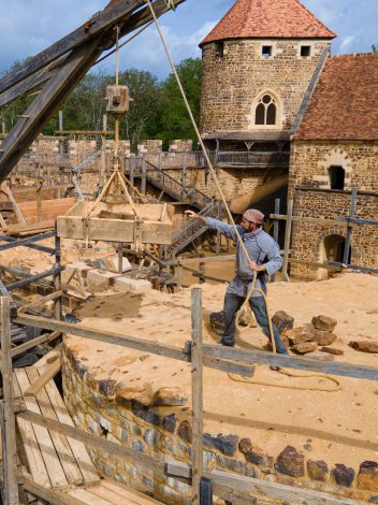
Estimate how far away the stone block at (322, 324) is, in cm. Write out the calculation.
Endpoints: (311, 319), (336, 326)
Physical size ≈ 35.5 cm
Apparent size = √((336 - 311)² + (326 - 319)²) = 26 px
Focal length ≈ 530 px
Distance from the camera = focal length · physical size / apparent size = 530 · 35.5 / 26 = 723.7 cm
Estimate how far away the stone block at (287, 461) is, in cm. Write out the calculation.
Endpoints: (290, 445), (290, 476)
Physical size ≈ 26.8 cm
Apparent size = 476 - 445 = 31 px
Distance from the camera = focal length · physical size / apparent size = 530 · 26.8 / 31 = 458.2 cm
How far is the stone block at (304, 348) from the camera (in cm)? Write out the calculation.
Endpoints: (291, 351), (317, 345)
Physical size ≈ 33.5 cm
Apparent size = √((317 - 291)² + (351 - 345)²) = 27 px
Distance from the camera = focal length · physical size / apparent size = 530 · 33.5 / 27 = 657.6 cm
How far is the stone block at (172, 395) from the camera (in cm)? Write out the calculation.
Endpoints: (153, 397), (187, 398)
Physical size ≈ 36.2 cm
Apparent size = √((187 - 153)² + (398 - 397)²) = 34 px
Distance from the camera = focal length · physical size / apparent size = 530 · 36.2 / 34 = 564.3 cm
